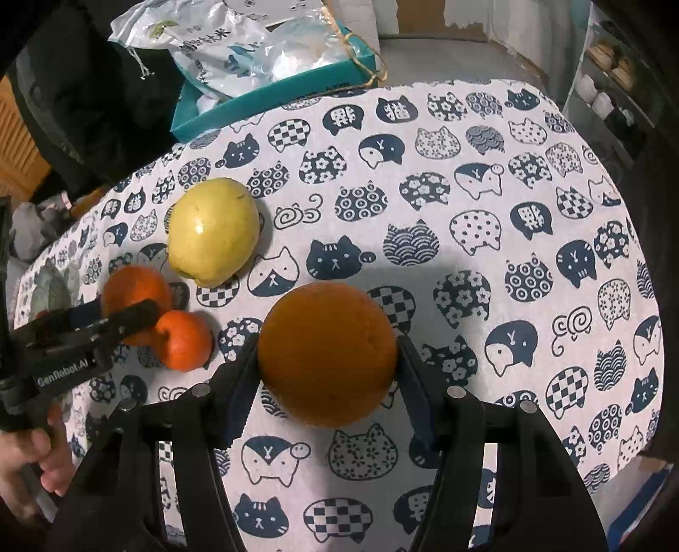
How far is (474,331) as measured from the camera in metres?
0.144

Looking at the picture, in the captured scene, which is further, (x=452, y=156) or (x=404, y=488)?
(x=452, y=156)

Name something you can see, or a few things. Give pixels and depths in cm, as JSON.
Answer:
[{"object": "pear", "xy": [214, 232], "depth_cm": 15.7}, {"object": "tangerine", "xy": [184, 340], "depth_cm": 14.9}]

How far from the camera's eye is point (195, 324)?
15.8 centimetres

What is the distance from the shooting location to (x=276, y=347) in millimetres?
93

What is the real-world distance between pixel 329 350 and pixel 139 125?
2.277 feet

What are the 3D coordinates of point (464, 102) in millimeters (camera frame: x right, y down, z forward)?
(133, -168, 189)

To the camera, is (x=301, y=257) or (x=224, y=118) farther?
(x=224, y=118)

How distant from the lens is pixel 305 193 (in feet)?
0.675

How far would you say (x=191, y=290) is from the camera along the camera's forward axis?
0.652ft

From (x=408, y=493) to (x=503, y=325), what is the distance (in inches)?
4.70

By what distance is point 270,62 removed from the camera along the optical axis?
12.49 inches

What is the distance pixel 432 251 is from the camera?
0.170 metres

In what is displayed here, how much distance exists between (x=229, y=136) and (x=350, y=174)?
136mm

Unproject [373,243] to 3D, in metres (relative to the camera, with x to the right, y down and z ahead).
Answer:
(0.032, -0.022, 0.182)

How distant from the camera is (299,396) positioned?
87mm

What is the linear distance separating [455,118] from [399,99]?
0.056 meters

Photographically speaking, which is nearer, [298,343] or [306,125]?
[298,343]
